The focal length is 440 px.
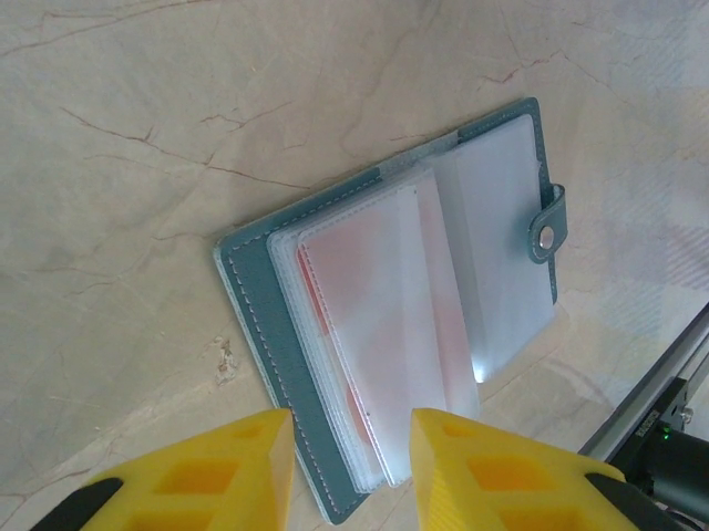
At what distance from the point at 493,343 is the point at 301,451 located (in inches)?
3.62

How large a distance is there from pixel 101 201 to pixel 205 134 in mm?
29

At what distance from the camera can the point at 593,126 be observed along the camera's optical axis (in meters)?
0.237

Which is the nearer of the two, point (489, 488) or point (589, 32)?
point (489, 488)

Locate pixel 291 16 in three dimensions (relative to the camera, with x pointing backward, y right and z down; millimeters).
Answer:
(-115, -15, -67)

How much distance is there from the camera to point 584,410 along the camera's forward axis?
289 millimetres

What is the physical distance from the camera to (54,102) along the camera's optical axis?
0.085 m

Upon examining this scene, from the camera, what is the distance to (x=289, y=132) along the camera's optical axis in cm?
11.9

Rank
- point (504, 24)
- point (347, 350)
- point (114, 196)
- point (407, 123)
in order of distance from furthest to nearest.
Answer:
point (504, 24)
point (407, 123)
point (347, 350)
point (114, 196)

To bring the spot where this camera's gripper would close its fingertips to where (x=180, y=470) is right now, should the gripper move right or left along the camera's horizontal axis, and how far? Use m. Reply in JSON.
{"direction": "left", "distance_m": 0.028}

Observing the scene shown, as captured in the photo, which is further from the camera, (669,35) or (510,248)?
(669,35)

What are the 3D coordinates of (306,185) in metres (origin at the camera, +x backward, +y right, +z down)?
(-0.125, -0.012, -0.023)

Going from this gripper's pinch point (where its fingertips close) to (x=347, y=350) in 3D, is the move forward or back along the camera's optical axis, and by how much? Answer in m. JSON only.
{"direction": "forward", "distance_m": 0.034}

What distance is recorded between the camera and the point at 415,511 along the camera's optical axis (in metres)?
0.182

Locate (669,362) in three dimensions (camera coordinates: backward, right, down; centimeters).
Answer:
(-41.1, 30.7, 9.1)

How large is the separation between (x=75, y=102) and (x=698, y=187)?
48.2 centimetres

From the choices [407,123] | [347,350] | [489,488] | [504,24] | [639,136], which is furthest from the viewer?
[639,136]

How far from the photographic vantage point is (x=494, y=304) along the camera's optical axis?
0.176m

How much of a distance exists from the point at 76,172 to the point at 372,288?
3.07 inches

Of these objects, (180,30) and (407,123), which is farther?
(407,123)

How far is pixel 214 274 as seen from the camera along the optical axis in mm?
111

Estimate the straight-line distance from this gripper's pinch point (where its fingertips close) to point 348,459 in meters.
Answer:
0.053

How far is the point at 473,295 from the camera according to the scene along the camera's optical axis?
0.546ft

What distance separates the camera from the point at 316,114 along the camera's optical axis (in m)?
0.124

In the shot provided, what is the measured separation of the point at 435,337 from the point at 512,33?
0.130 meters

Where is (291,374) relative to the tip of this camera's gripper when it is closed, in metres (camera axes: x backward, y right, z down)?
(-0.031, -0.017, -0.004)

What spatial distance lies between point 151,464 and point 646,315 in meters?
0.389
